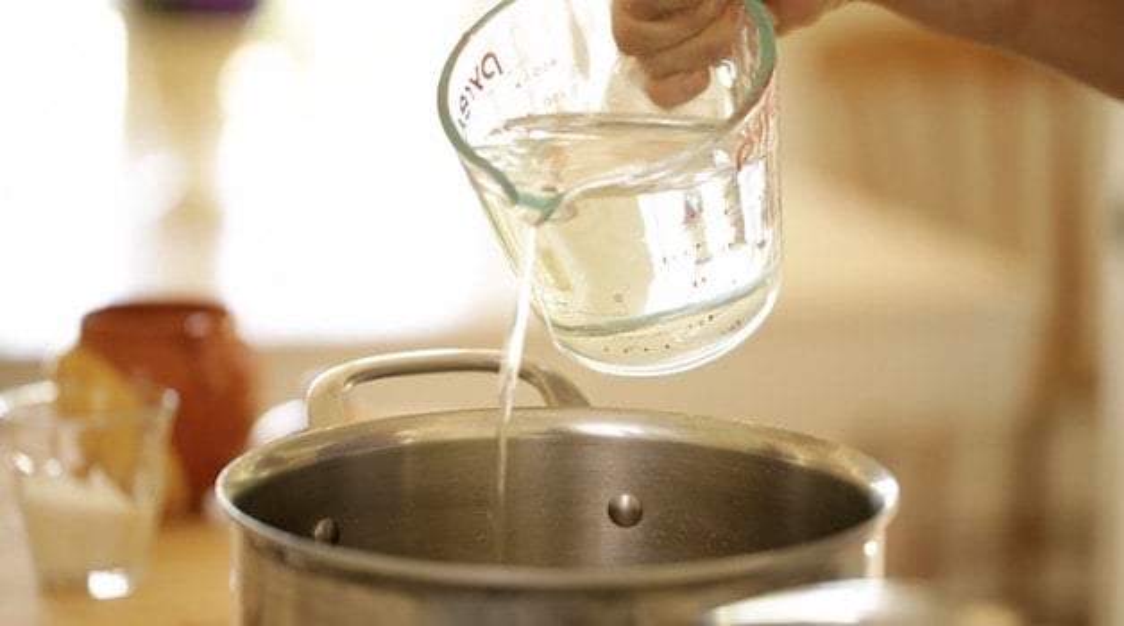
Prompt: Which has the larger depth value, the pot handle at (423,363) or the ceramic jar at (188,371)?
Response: Between the pot handle at (423,363) and the ceramic jar at (188,371), the greater distance from the camera belongs to the ceramic jar.

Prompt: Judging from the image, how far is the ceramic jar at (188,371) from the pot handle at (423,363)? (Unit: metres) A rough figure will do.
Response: Measured in 3D, the distance from the ceramic jar at (188,371) to the pot handle at (423,363) is 0.44 metres.

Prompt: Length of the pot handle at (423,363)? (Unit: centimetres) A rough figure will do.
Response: The estimate for the length of the pot handle at (423,363) is 11 centimetres.

